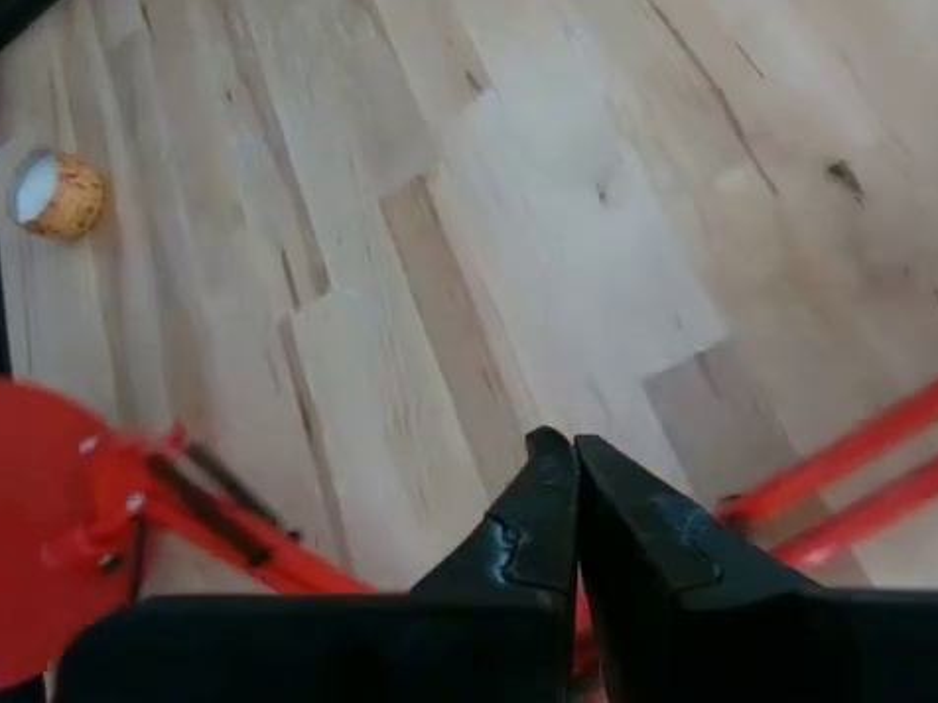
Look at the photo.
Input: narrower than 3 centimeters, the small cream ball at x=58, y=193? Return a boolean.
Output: false
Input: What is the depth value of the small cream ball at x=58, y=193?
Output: 0.426 meters from the camera.
